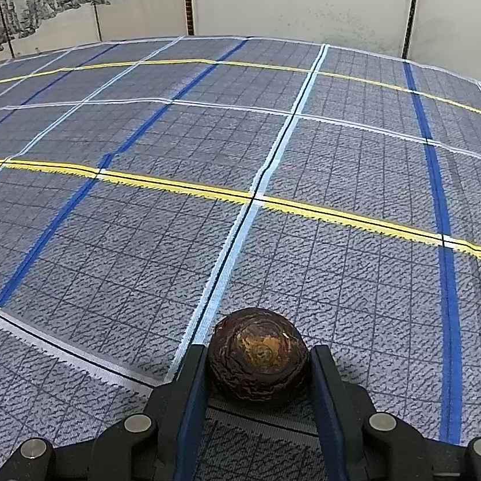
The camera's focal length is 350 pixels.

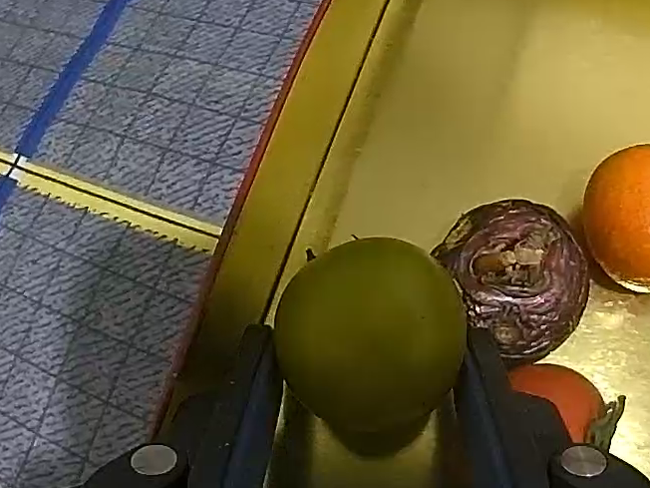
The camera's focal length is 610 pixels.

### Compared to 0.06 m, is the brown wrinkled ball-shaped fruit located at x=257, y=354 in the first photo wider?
no

